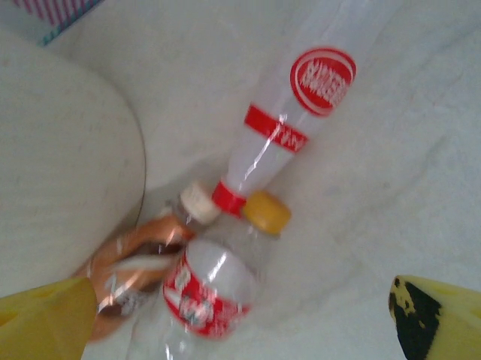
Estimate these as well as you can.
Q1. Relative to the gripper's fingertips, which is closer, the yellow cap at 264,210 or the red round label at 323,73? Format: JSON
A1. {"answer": "yellow cap"}

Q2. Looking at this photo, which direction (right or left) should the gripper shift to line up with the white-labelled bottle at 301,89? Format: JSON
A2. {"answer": "right"}

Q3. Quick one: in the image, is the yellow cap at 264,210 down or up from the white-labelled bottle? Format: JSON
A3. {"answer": "down"}

